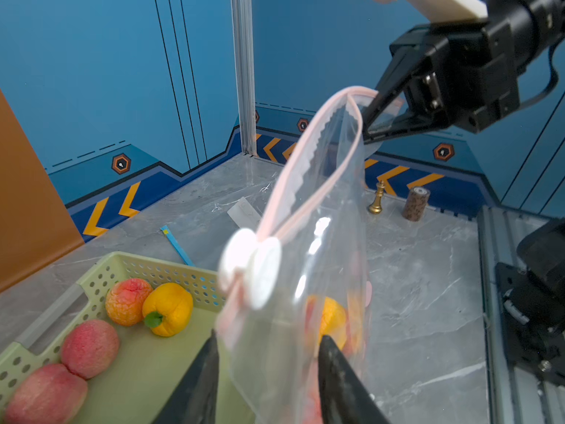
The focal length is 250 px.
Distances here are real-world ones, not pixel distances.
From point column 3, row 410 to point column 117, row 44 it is 57.4 cm.
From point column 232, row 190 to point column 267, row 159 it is 30.2 cm.
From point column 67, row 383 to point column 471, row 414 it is 47.0 cm.
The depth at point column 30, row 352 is 27.8 cm.
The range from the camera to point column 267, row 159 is 94.7 cm.
